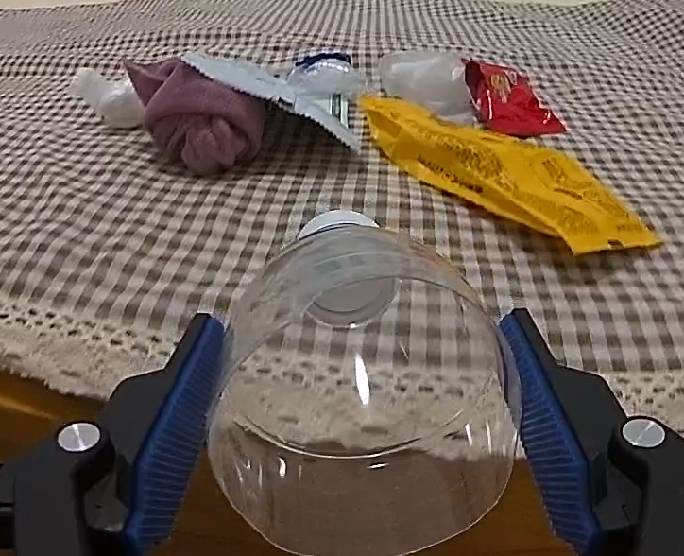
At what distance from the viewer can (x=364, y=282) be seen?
0.371 feet

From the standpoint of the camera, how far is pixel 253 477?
0.382 feet

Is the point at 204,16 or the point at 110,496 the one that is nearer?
the point at 110,496

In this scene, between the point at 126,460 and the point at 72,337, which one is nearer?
the point at 126,460

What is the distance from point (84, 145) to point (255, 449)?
340mm

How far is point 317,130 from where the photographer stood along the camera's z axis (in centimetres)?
41.7

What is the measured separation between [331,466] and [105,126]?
1.278 feet

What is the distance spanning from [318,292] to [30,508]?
68mm

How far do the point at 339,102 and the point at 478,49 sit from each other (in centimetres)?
23.8

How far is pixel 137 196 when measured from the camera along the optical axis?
323 mm

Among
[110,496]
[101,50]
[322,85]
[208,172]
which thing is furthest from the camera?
[101,50]

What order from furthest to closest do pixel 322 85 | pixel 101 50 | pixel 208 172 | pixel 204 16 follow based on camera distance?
pixel 204 16, pixel 101 50, pixel 322 85, pixel 208 172

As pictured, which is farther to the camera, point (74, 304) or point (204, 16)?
point (204, 16)

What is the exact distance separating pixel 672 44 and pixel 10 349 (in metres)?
0.787

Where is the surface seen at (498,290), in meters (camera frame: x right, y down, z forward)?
(0.070, 0.007, 0.257)

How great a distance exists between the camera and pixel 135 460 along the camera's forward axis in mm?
74

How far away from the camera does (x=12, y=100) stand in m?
0.473

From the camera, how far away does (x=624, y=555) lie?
0.061m

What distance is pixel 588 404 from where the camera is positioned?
0.277 ft

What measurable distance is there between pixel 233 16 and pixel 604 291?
0.682 m

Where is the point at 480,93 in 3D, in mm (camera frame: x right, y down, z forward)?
(106, -139, 421)

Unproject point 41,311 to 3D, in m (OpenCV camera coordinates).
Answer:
(-0.135, 0.020, 0.238)

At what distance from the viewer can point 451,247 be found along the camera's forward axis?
289 millimetres
